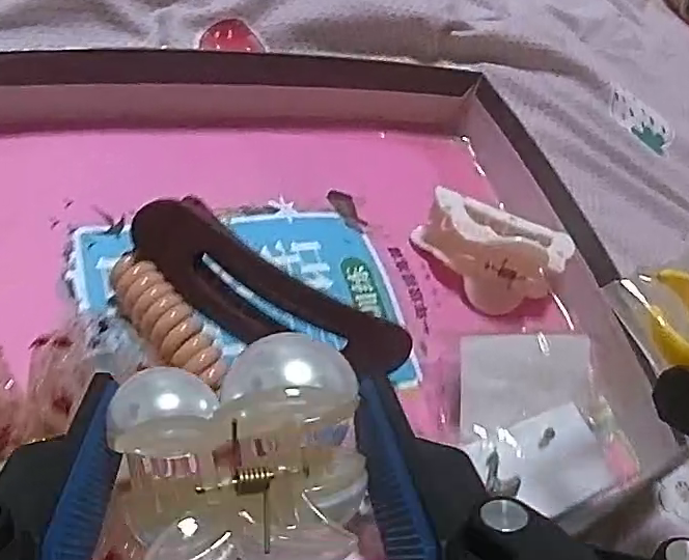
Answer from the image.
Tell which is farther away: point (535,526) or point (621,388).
Point (621,388)
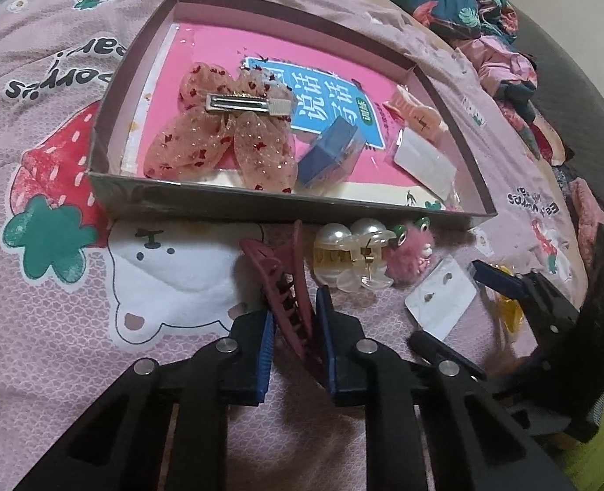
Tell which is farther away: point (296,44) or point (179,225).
Point (296,44)
